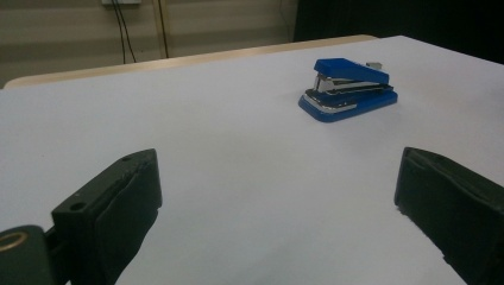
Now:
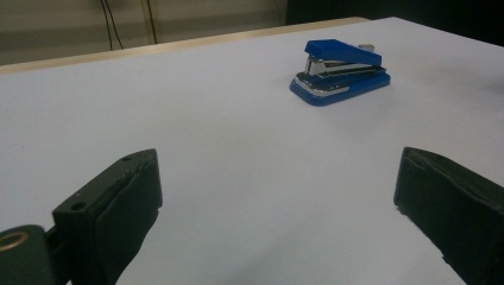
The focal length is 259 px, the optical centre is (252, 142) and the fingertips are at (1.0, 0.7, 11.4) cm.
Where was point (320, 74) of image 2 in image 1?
[328, 91]
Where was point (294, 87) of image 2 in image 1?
[302, 103]
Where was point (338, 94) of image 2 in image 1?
[346, 111]
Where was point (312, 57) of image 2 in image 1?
[320, 75]
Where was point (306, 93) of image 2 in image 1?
[314, 109]
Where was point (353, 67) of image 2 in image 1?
[361, 84]
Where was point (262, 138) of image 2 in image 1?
[270, 152]
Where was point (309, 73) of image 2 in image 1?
[318, 90]
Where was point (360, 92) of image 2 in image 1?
[368, 109]
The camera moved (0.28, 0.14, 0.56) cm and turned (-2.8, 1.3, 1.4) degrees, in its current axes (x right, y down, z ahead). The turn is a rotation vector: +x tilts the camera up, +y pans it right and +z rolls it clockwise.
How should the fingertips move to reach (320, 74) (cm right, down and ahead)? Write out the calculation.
Same point in image 1: (328, 91)
Lens distortion: small
With the camera's turn undone = (328, 91) rotated by (2.8, -1.3, -1.4) degrees = (321, 76)
Shift in y = 76 - 74 = 2 px, too small to triangulate
Depth ≈ 29.1 cm
Right of the camera = (x - centre x) × depth / focal length = (320 - 252) × 29.1 / 259 = 7.6 cm
Down from the camera = (y - centre y) × depth / focal length = (74 - 142) × 29.1 / 259 = -7.6 cm
Offset = (right, down, depth) - fingertips = (7.6, -7.6, 29.1) - (1.0, 0.7, 11.4) = (6.6, -8.3, 17.7) cm
Between the fingers? no
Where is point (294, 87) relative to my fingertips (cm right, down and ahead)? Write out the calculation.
Same point in image 1: (302, 103)
Lens distortion: small
With the camera's turn undone = (302, 103) rotated by (2.8, -1.3, -1.4) degrees = (295, 89)
Shift in y = 89 - 87 = 2 px, too small to triangulate
Depth ≈ 30.8 cm
Right of the camera = (x - centre x) × depth / focal length = (294 - 252) × 30.8 / 259 = 5.0 cm
Down from the camera = (y - centre y) × depth / focal length = (87 - 142) × 30.8 / 259 = -6.5 cm
Offset = (right, down, depth) - fingertips = (5.0, -6.5, 30.8) - (1.0, 0.7, 11.4) = (4.0, -7.2, 19.4) cm
Between the fingers? no
